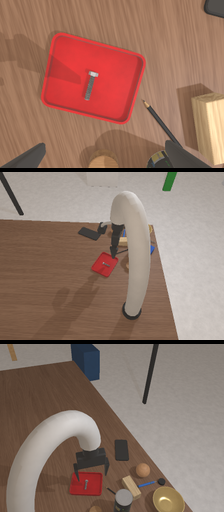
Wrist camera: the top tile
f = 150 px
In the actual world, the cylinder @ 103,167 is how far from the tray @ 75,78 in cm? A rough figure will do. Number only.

15

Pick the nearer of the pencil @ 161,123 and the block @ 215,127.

block

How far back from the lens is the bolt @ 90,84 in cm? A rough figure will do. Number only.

23

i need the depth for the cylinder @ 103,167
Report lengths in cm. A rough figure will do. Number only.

23

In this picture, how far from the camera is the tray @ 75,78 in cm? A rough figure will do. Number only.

24

